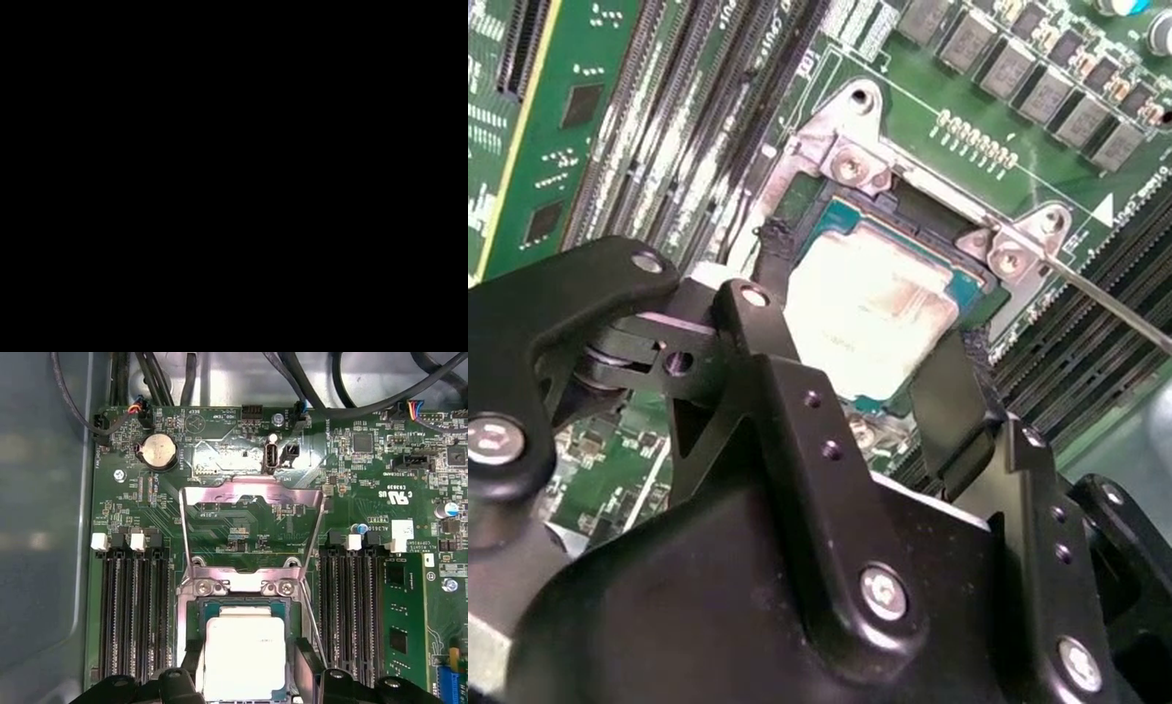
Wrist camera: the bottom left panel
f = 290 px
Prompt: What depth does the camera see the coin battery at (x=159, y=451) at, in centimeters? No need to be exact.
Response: ~17 centimeters

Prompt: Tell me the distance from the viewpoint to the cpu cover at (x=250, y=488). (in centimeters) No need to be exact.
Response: ~17 centimeters

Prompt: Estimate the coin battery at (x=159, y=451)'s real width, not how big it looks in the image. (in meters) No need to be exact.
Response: ~0.02 meters

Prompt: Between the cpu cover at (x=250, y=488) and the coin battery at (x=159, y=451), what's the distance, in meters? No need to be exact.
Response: ~0.06 meters

